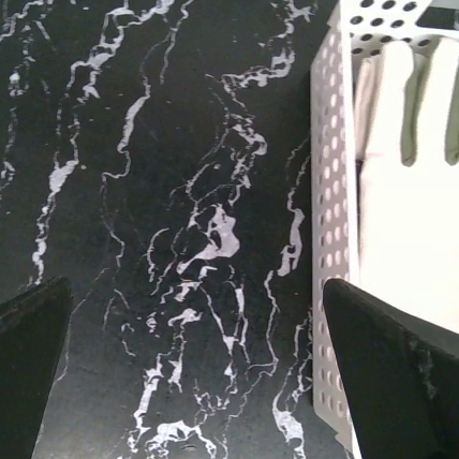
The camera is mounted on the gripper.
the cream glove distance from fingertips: 22.3 cm
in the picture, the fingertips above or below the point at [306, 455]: above
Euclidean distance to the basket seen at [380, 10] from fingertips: 24.4 cm
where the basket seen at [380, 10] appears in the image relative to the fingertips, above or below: above
